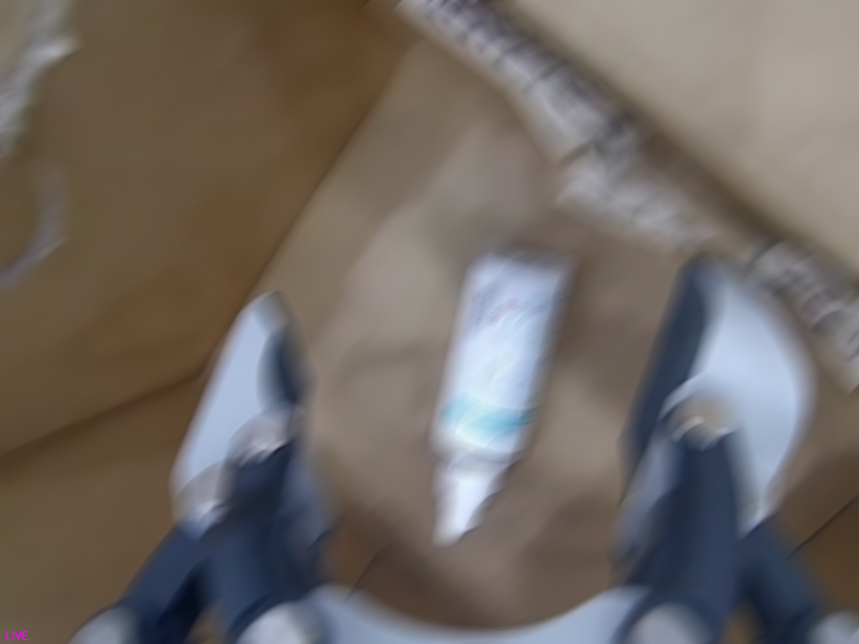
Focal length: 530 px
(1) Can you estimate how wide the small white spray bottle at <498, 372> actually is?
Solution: approx. 4 cm
